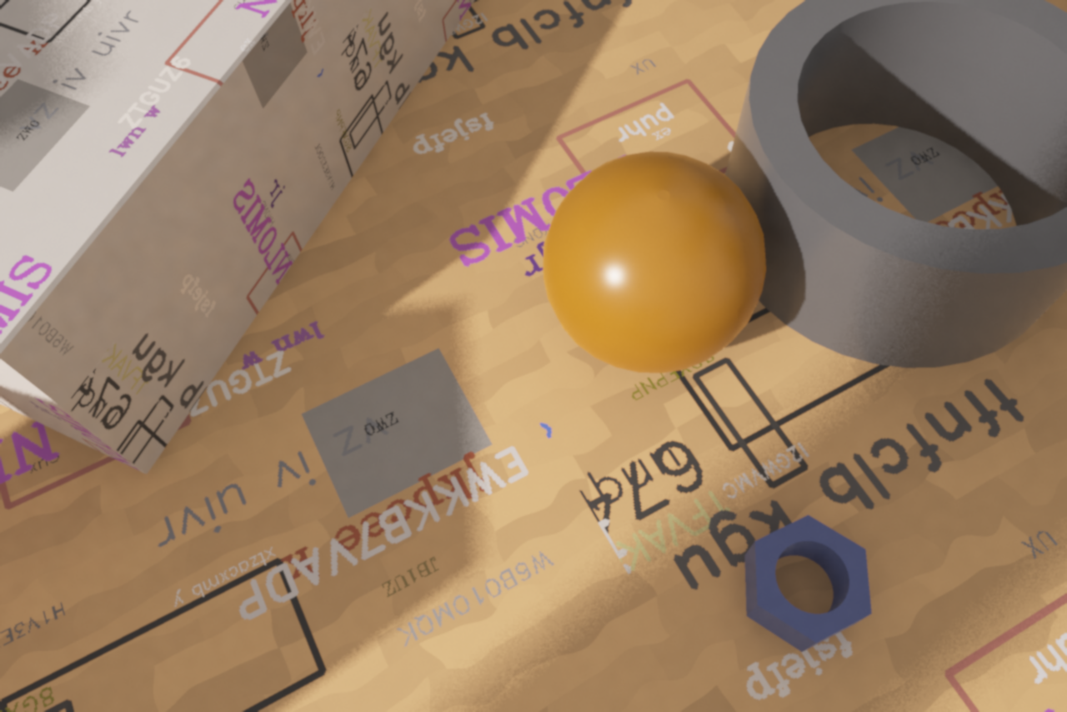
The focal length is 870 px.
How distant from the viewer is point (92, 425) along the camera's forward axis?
0.204 metres

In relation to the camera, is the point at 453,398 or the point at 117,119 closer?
the point at 117,119

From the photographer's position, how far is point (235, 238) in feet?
0.751

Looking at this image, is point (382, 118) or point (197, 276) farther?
point (382, 118)

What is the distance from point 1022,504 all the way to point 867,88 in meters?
0.130

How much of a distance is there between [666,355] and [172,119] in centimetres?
12.6

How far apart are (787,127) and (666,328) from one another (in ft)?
0.206

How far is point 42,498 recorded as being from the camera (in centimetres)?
23.0

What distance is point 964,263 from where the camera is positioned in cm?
19.8

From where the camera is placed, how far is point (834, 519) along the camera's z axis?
22.0 centimetres

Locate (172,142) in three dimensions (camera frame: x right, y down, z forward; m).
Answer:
(-0.081, -0.048, 0.194)

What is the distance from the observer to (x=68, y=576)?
22.0cm

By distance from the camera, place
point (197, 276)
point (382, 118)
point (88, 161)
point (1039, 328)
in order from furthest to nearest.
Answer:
point (382, 118) > point (1039, 328) > point (197, 276) > point (88, 161)

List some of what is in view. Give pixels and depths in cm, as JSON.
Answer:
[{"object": "nut", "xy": [837, 567], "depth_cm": 20.6}, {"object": "ball", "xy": [654, 262], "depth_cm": 19.6}]

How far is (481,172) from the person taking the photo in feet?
0.903

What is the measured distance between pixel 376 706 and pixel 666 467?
0.093 m

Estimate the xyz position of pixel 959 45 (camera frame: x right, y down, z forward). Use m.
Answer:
(0.121, -0.088, 0.246)

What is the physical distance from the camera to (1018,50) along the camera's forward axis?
237 mm
